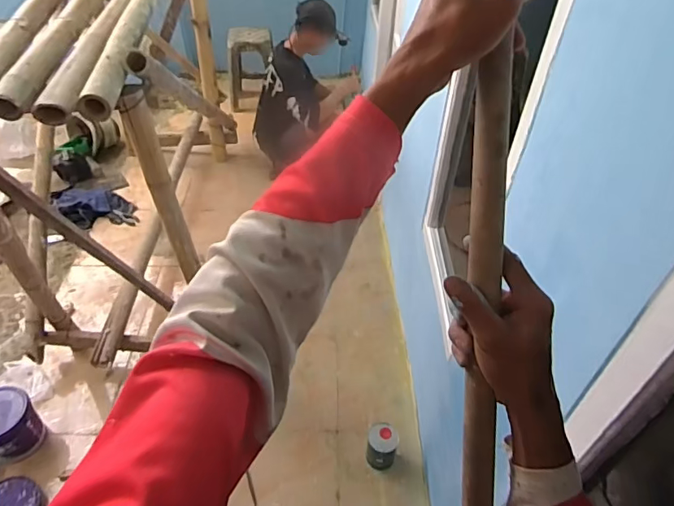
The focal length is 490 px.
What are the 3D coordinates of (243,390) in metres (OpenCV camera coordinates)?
(-0.063, 0.094, 0.334)

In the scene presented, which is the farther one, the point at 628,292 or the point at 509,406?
the point at 628,292

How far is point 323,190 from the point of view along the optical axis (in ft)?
1.129

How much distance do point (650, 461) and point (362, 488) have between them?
1018 mm

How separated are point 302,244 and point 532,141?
553 mm

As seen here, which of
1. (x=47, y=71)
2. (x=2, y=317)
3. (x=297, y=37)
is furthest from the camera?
(x=297, y=37)

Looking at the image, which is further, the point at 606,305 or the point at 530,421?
the point at 606,305

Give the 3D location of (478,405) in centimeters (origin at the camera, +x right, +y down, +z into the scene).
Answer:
(12.9, 13.8, 43.8)

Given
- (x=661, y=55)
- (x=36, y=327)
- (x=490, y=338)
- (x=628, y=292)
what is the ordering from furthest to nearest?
1. (x=36, y=327)
2. (x=628, y=292)
3. (x=661, y=55)
4. (x=490, y=338)

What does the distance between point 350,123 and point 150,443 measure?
0.777 ft

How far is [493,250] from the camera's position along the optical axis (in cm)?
40.7

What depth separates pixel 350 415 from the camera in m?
1.779

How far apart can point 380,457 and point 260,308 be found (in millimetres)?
1367

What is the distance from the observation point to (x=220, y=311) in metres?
0.334

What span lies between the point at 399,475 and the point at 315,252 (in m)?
1.462

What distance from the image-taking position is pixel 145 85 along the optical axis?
4.106ft

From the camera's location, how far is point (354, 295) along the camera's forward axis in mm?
2221

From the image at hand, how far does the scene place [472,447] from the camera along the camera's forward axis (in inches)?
17.69

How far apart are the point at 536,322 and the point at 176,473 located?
293 mm

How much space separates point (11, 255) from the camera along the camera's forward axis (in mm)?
1508

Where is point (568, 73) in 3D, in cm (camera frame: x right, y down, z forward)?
(31.3, -24.2, 64.7)

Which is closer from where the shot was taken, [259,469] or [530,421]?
[530,421]

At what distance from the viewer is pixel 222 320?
333mm
